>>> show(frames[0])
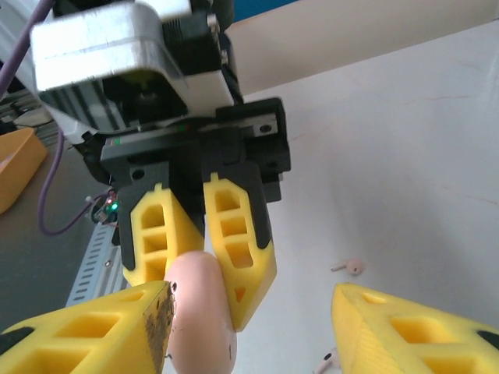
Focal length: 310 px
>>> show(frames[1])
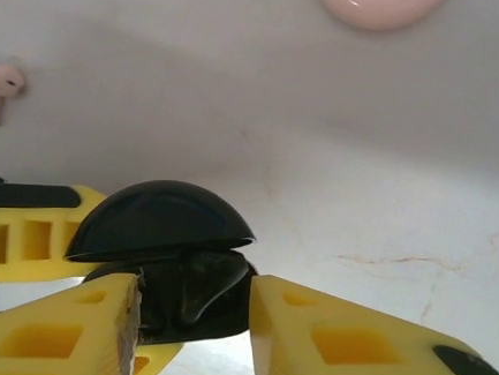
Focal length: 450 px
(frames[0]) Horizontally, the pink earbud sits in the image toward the right.
